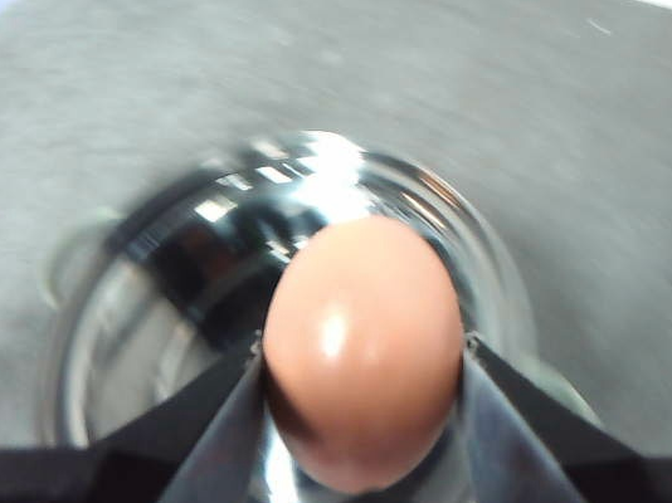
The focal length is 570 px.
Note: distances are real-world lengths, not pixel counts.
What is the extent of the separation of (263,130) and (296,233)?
0.712 feet

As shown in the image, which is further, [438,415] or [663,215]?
[663,215]

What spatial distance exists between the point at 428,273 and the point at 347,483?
0.044 m

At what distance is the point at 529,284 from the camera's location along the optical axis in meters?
0.399

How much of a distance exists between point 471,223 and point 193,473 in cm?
21.6

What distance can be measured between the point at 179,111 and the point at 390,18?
233mm

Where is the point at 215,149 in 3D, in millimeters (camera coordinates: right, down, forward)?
(-110, -94, 526)

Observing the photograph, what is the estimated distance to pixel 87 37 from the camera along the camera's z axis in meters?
0.647

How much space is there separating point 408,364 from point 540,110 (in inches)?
16.99

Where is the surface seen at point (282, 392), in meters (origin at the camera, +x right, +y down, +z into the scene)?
(-0.010, 0.027, 0.111)

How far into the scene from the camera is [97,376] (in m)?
0.300

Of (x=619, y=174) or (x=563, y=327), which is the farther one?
(x=619, y=174)

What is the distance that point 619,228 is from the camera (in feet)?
1.338

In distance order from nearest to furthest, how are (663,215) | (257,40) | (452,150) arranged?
(663,215) → (452,150) → (257,40)

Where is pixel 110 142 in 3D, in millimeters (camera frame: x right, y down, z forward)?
(-215, -104, 554)

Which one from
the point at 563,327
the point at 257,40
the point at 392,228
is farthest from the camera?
the point at 257,40

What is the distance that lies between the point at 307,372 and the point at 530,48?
19.62 inches

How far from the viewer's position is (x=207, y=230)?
33.8 centimetres

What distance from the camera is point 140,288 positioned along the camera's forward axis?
1.049ft

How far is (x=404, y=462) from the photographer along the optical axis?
11.1cm

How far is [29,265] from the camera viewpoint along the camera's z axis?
494mm

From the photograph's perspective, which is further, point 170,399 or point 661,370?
point 661,370

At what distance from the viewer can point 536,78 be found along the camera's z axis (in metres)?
0.495
